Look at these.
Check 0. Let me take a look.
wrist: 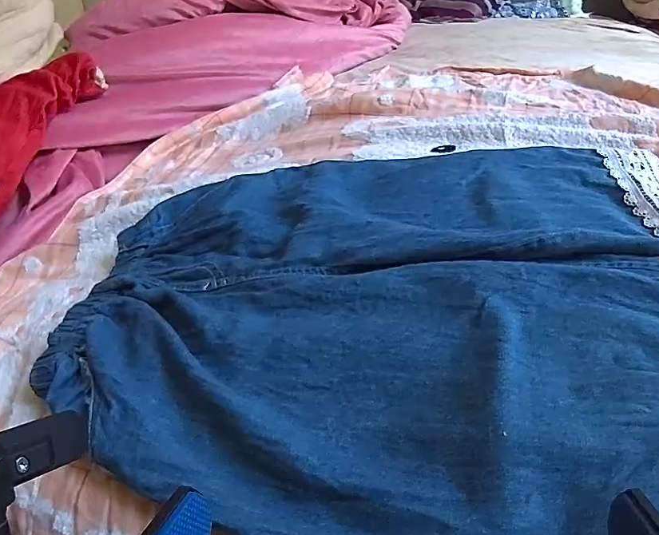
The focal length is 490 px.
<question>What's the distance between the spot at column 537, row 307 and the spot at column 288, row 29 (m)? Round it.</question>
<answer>0.84</answer>
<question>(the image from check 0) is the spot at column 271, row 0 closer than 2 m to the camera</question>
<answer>Yep.</answer>
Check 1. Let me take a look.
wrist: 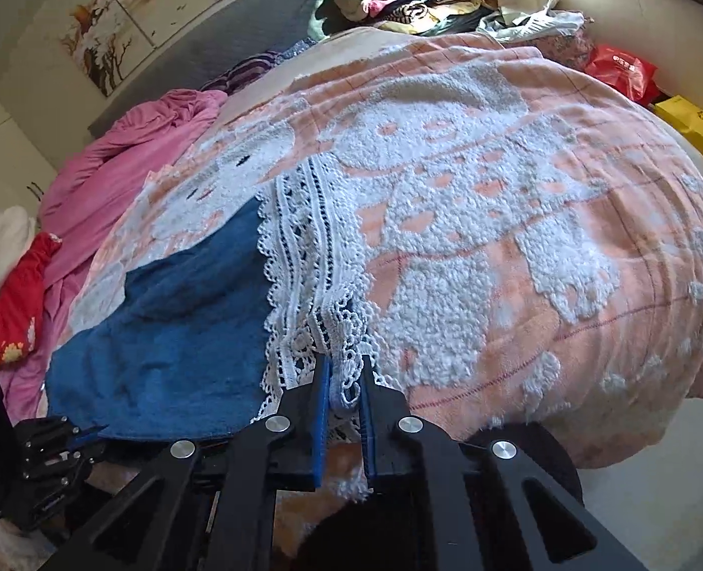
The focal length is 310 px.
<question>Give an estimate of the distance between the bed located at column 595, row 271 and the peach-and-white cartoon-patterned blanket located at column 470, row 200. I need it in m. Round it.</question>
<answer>0.09</answer>
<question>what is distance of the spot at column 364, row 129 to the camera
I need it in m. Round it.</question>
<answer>0.28</answer>
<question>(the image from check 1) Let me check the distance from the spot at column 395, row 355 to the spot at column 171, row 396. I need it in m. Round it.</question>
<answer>0.17</answer>
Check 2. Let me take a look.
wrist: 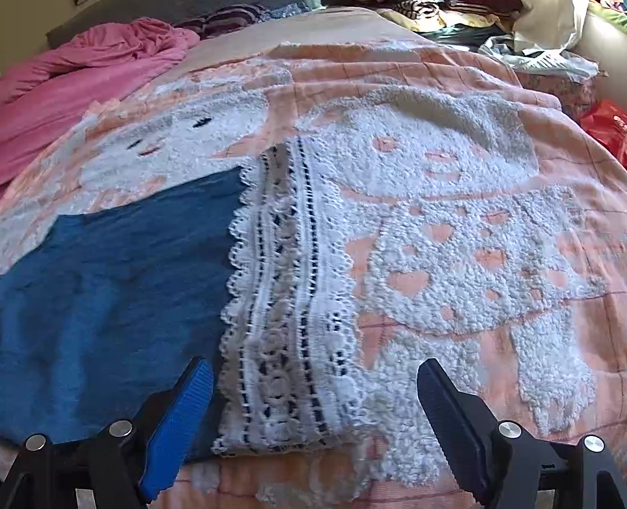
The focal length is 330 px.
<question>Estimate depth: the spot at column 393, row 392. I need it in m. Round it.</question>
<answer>0.13</answer>
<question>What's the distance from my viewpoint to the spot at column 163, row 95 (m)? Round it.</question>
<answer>0.52</answer>
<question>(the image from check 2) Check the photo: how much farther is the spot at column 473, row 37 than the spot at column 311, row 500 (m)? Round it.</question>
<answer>1.08</answer>
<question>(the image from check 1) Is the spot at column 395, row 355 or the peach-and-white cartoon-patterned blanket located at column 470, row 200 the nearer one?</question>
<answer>spot at column 395, row 355</answer>
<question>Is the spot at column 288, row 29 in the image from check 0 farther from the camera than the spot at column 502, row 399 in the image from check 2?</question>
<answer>Yep.</answer>
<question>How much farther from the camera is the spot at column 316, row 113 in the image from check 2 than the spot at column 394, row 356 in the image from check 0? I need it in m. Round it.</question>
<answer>0.10</answer>
